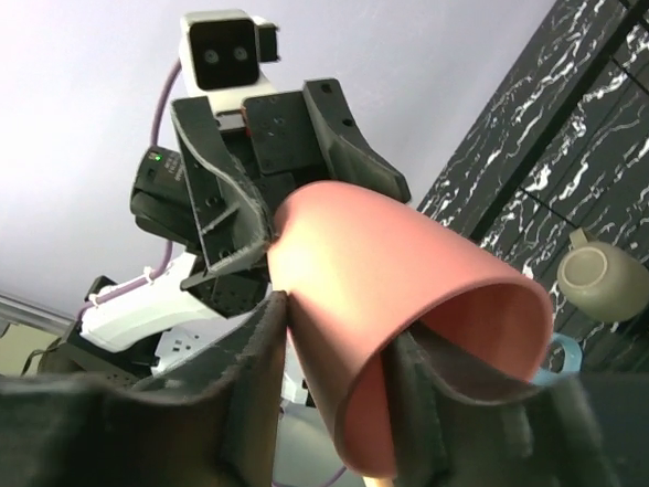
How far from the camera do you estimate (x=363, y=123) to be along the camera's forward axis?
2.523 feet

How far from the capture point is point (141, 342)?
521 mm

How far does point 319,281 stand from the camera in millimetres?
138

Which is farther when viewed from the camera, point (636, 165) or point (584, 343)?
point (636, 165)

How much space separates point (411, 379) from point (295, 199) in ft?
0.367

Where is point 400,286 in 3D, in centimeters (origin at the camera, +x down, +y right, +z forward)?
(1.2, 2.1, 11.7)

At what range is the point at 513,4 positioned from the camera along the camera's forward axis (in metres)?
0.744

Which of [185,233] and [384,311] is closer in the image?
[384,311]

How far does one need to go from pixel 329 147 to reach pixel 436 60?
607 mm

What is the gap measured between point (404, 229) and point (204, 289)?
0.276 m

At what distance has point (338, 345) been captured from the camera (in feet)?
0.399

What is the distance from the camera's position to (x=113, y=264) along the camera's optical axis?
0.778m

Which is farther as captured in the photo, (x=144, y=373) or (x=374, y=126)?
(x=374, y=126)

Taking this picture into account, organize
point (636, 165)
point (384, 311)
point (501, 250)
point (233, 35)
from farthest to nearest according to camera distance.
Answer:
point (501, 250) → point (636, 165) → point (233, 35) → point (384, 311)

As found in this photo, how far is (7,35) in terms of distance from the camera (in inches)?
24.81

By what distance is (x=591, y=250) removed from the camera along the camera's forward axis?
14.54 inches

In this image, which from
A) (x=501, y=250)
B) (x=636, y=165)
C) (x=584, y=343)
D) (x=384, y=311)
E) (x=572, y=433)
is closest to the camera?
(x=572, y=433)

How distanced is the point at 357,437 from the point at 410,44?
73.5 centimetres

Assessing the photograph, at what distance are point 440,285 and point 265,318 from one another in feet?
0.155

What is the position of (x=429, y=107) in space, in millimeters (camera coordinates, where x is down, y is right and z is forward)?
(-248, 193, 780)

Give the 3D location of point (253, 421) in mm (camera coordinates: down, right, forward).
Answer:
(33, -13, 80)

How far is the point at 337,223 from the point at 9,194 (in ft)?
2.478

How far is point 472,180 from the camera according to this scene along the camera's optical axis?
69.7 cm
